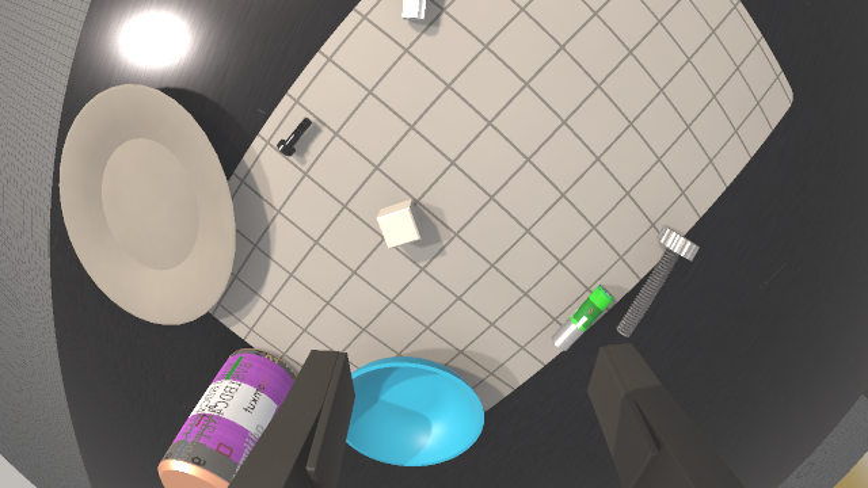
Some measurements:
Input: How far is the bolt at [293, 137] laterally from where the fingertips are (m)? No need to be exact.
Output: Something like 0.09 metres left.
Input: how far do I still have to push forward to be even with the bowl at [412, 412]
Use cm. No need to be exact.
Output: 12 centimetres more.
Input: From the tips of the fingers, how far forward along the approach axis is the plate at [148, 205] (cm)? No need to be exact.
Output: 14 centimetres ahead.
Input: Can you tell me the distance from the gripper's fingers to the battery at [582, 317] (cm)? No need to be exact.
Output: 16 centimetres, roughly.
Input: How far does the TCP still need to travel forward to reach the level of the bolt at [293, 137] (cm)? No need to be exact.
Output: Still 13 centimetres.
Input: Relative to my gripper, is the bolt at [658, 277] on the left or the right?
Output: Going by the photo, right.
